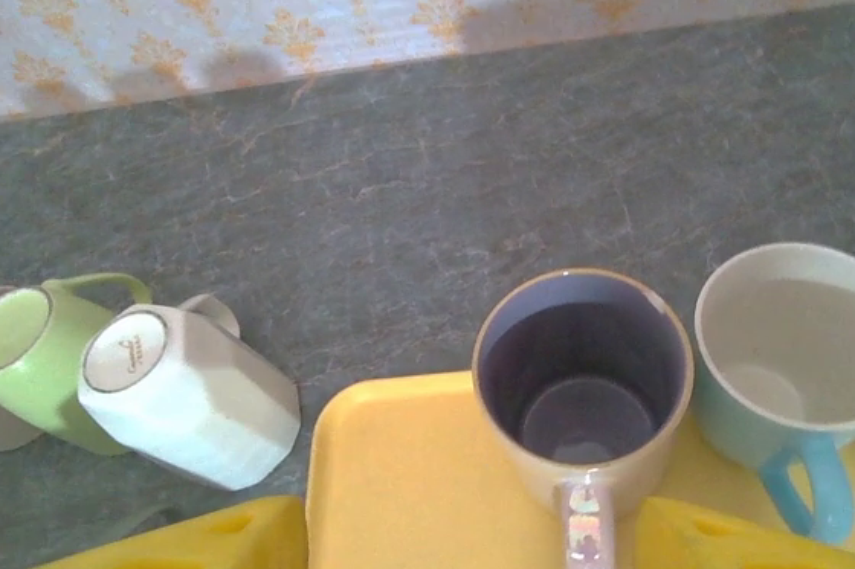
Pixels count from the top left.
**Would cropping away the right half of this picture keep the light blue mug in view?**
no

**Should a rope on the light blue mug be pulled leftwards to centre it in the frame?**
yes

